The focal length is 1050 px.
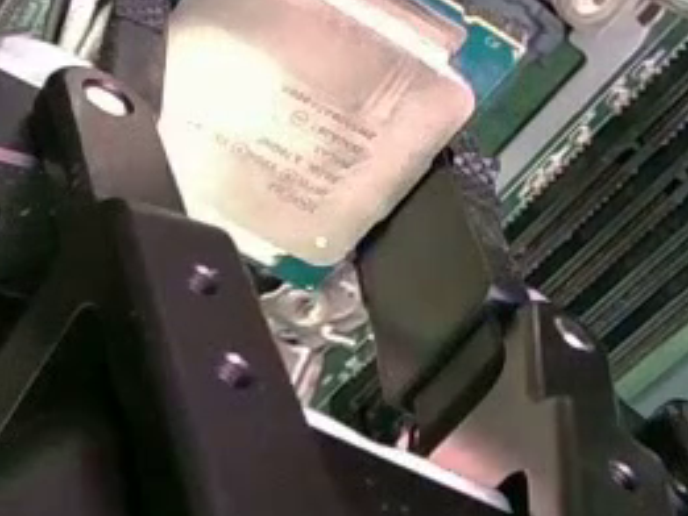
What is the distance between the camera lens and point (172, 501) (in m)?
0.068

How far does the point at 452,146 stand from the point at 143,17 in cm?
4.9

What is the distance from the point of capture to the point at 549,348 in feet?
0.389

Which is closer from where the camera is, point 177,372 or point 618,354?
point 177,372

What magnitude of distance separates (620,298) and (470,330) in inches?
2.65

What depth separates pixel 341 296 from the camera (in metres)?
0.183

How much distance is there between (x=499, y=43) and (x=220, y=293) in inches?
3.08

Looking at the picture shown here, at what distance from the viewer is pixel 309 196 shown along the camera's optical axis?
0.153 m

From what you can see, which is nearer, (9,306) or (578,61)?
(9,306)

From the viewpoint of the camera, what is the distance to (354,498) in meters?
0.085

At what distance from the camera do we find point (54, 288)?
0.092 m

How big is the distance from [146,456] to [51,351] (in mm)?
21

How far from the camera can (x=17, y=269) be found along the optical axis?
10.6 cm

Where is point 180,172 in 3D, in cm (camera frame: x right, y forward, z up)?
(-2.3, 14.8, 1.2)

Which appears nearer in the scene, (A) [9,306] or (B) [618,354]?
(A) [9,306]

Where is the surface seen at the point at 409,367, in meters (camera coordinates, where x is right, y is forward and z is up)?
(0.008, 0.138, -0.014)

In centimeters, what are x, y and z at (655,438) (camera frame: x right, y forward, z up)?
(3.3, 12.1, -1.9)

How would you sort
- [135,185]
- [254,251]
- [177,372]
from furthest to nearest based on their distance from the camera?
1. [254,251]
2. [135,185]
3. [177,372]

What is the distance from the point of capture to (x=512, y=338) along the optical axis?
12.5cm

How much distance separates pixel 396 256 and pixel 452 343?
0.074 feet

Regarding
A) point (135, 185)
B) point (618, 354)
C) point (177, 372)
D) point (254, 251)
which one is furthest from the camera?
point (618, 354)

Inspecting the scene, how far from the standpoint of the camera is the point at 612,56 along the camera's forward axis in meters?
0.162

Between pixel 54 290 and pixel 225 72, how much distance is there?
5.6 centimetres
